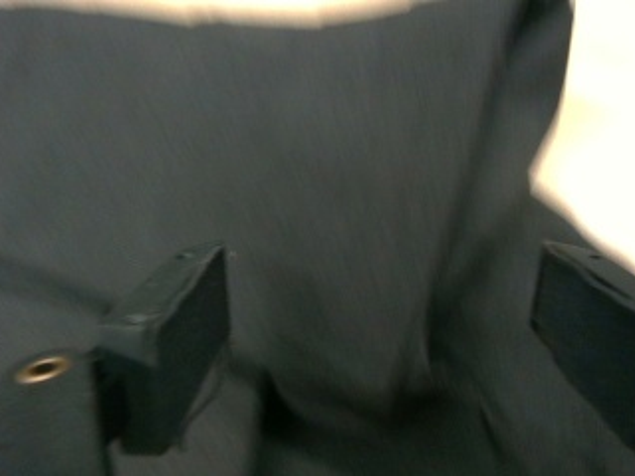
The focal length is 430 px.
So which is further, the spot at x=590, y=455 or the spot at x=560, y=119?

spot at x=560, y=119

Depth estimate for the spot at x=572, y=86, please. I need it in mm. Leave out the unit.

202

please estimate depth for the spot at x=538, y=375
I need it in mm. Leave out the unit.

151

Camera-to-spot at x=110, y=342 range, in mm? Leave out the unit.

66

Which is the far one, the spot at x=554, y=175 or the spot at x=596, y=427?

spot at x=554, y=175

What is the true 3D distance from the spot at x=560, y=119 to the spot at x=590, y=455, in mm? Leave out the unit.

143

